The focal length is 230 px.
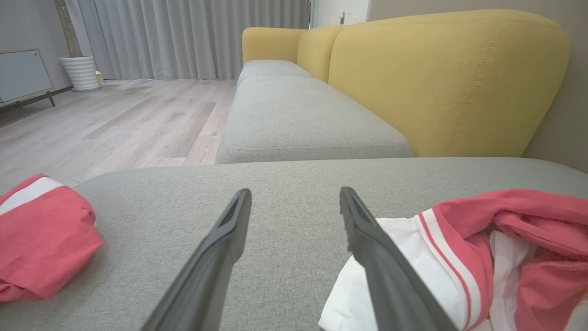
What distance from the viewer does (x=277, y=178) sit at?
0.369 metres

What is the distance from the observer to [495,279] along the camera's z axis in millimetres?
188

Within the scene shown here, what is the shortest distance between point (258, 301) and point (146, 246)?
141 millimetres

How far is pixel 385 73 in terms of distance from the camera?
0.848 metres

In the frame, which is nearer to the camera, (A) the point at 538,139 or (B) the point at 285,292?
(B) the point at 285,292

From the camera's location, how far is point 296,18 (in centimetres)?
322.1

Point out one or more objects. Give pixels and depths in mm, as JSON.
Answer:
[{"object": "pale wood-plank floor", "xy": [114, 120], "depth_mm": 1699}, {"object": "ribbed white planter", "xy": [82, 71], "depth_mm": 2463}]

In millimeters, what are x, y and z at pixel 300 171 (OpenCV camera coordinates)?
(11, -7, 394)

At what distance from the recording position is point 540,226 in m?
0.175

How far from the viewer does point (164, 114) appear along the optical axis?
1849mm

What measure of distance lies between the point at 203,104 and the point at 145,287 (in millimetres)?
2263

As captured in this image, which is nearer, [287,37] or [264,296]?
[264,296]

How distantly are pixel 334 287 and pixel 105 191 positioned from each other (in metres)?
0.357

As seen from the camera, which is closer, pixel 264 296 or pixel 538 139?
pixel 264 296

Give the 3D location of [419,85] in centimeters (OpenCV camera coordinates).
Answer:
(38.1, -27.5, 67.5)

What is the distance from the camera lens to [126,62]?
124.35 inches

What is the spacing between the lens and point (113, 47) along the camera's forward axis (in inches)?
119.43

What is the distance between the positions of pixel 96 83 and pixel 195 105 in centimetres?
161.4
